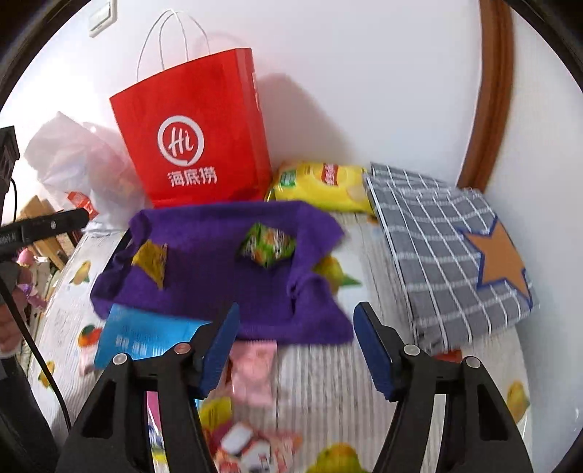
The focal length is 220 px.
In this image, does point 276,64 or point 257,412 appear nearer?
point 257,412

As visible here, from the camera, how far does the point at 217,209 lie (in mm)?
356

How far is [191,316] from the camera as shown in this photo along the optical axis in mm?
254

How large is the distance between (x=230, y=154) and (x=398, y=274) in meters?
0.275

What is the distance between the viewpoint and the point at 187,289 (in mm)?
284

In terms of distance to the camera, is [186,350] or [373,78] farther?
[373,78]

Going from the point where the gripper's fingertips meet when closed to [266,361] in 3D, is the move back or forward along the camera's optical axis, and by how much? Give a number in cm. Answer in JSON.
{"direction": "forward", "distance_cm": 7.6}

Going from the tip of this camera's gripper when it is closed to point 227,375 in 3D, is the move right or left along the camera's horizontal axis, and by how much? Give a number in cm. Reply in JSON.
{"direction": "left", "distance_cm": 6.9}

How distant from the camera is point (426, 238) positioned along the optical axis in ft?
0.975

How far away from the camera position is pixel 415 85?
0.966ft

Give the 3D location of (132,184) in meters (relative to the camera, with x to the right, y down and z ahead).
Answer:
(-0.327, -0.126, 0.348)

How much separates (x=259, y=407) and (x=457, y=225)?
402mm

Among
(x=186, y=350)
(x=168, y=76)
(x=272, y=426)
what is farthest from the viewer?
(x=168, y=76)

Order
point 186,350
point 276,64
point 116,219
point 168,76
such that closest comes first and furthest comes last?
point 186,350 → point 168,76 → point 276,64 → point 116,219

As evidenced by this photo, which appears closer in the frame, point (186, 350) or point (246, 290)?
point (186, 350)

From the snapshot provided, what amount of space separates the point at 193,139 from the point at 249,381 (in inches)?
12.44

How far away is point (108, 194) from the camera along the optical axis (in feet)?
1.008

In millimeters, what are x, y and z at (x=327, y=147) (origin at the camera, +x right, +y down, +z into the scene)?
(61, -197, 407)

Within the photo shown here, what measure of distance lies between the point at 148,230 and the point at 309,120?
37.0cm

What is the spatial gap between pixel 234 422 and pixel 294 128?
0.460 metres

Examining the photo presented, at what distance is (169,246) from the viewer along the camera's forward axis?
0.341m

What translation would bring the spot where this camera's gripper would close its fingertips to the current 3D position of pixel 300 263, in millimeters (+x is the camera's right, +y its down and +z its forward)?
(4, -18, 136)

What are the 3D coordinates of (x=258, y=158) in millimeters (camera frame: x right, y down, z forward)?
(-58, -137, 323)

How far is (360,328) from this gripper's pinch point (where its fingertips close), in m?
0.042

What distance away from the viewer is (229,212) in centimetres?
35.8

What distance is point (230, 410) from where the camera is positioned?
0.156m

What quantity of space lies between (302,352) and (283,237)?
152 mm
